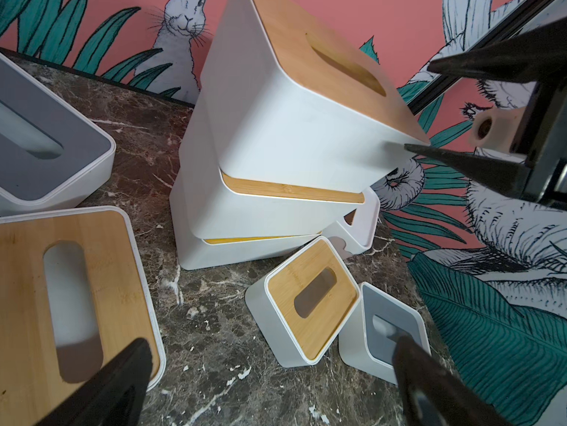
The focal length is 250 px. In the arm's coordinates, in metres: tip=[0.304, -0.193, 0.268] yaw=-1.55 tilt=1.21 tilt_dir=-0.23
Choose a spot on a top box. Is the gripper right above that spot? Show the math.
Top box: pixel (313, 121)
Going straight down, the gripper lands at: (150, 389)
Offset right in the image: about 0.025 m
Offset up in the image: about 0.137 m
Image right, in the arm's axes = (cos(yaw), sin(yaw)) = (cos(-1.55), sin(-1.55)) = (0.021, -1.000)
Image up, in the arm's axes = (-sin(yaw), cos(yaw)) = (1.000, 0.021)
Move = offset right * image right + offset up * image up = 0.025 * (0.021, -1.000) + 0.137 * (1.000, 0.021) = (0.138, -0.022) m
Target = tip + move = (0.304, -0.193) + (0.138, -0.022) = (0.442, -0.215) m
Distance to move = sqrt(0.138^2 + (-0.022)^2) = 0.140 m
Lined up (within 0.02 m)? 0.140 >= 0.02, so no
